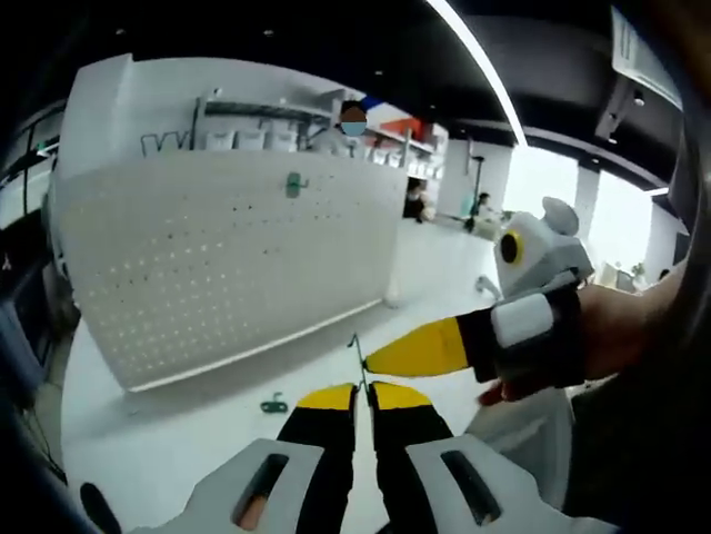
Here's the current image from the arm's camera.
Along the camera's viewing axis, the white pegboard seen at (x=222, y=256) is 32.2 cm out.
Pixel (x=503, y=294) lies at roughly 16.9 cm from the camera.
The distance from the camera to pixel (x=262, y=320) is 41.8 cm.
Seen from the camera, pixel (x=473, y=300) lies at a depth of 73.5 cm.
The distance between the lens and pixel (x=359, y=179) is 46.3 cm.
